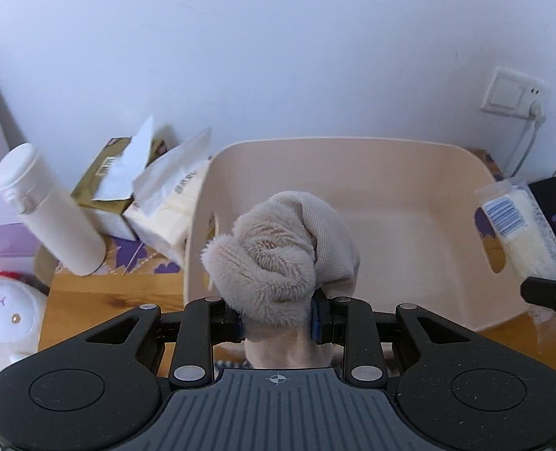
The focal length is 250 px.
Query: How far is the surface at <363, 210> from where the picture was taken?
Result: Approximately 28.9 centimeters
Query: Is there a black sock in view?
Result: Nope
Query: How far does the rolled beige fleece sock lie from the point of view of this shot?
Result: Approximately 9.8 centimeters
